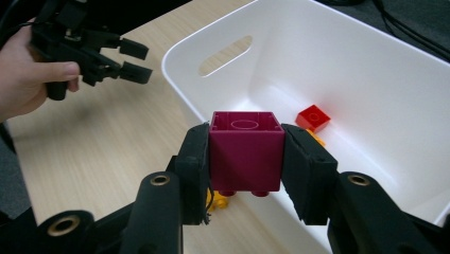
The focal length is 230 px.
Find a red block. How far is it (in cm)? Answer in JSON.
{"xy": [312, 116], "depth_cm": 31.2}
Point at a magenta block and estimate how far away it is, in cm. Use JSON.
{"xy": [244, 153], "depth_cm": 9.4}
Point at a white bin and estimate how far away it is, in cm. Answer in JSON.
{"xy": [183, 79], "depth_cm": 25.4}
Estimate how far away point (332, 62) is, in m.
0.27
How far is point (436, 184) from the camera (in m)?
0.22
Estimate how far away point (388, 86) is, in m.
0.23
